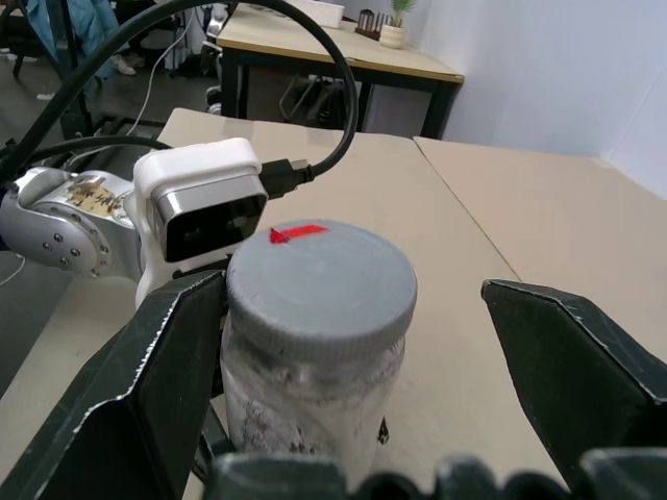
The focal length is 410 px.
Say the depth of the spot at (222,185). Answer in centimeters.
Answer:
14.8 centimeters.
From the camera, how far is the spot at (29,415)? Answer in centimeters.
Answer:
20.7 centimeters.
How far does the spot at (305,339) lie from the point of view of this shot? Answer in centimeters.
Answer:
9.0 centimeters.
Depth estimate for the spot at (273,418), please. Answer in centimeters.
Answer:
10.7 centimeters.
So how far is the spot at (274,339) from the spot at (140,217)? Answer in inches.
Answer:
3.6 inches.
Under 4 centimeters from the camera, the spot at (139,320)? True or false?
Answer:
False.
